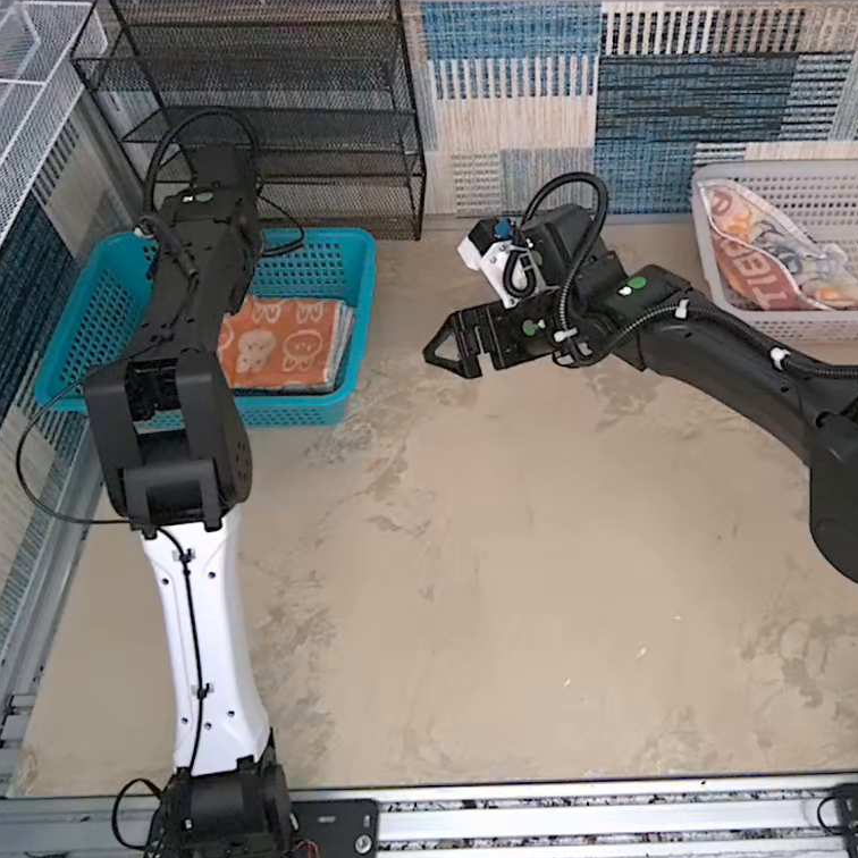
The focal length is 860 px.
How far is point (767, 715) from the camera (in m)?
0.819
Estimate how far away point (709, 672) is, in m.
0.843
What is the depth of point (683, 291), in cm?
71.0
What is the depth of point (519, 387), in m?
1.050
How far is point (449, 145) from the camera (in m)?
1.171
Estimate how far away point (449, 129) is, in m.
1.153
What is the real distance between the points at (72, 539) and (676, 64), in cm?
91.3
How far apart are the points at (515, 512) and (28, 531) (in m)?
0.543
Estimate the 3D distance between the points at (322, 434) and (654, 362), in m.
0.483
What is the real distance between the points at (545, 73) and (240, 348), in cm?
51.1
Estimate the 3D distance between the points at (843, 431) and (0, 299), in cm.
85.4
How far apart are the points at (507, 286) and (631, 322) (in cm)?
18.0
